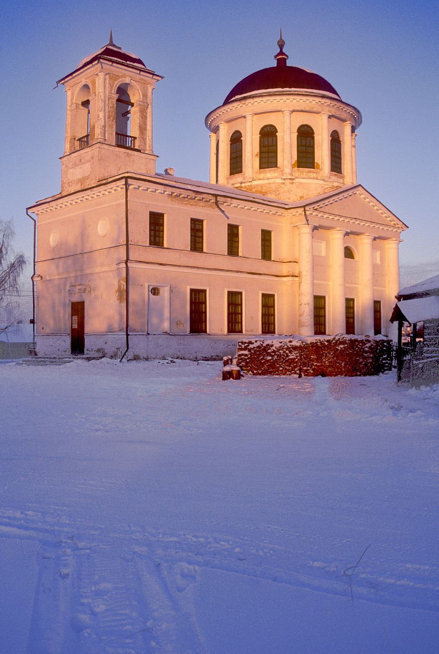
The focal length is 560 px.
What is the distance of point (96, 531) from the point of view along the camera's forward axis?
434 cm

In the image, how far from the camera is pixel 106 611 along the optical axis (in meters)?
3.14

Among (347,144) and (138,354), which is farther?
(347,144)

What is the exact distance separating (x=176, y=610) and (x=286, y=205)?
29.8m

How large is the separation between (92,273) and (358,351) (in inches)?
528

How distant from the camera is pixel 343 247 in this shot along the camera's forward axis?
3294 centimetres

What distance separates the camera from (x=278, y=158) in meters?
34.5

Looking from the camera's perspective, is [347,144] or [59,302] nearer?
[59,302]

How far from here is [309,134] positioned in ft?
114

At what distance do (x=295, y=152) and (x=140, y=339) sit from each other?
17.0 m

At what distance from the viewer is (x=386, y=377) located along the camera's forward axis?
773 inches

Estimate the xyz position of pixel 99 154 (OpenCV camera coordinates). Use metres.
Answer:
(-5.62, -8.03, 26.23)

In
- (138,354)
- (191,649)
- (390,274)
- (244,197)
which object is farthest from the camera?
(390,274)

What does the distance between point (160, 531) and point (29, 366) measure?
21.3 metres

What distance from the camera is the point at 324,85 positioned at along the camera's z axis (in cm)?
3644

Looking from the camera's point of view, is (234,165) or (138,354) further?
(234,165)

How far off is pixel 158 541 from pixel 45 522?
1.05m

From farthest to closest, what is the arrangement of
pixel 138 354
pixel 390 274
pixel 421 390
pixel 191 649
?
pixel 390 274
pixel 138 354
pixel 421 390
pixel 191 649

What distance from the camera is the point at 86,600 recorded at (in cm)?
325

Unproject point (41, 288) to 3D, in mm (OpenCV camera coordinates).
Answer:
(-9488, -2056, 29969)

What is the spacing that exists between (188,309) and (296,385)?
39.4 feet

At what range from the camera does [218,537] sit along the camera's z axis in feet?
13.9

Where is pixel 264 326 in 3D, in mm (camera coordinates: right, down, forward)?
(2437, -24, 30453)
